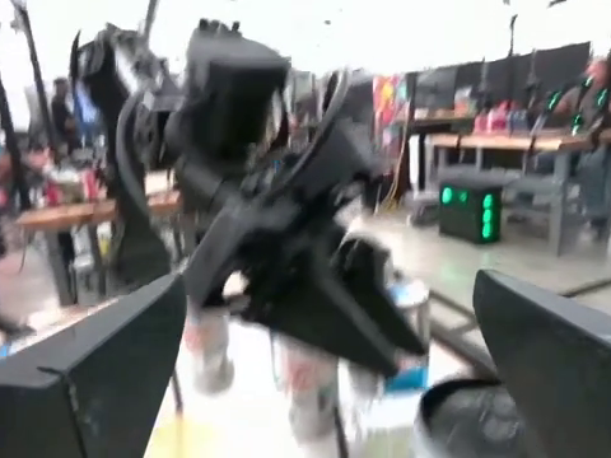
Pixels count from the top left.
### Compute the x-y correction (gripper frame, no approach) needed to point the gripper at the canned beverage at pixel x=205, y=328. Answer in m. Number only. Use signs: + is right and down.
[-0.107, 0.217]

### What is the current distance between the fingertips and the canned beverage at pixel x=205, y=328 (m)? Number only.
0.385

